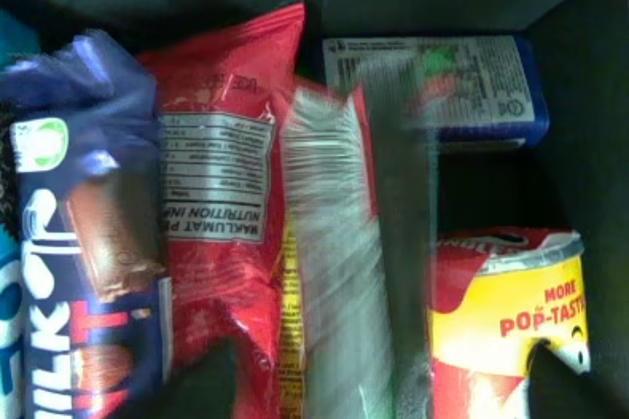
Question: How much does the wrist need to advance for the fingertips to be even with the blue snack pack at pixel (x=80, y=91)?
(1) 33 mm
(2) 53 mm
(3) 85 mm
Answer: 1

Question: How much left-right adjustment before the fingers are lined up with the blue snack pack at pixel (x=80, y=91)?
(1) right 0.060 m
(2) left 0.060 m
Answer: 2

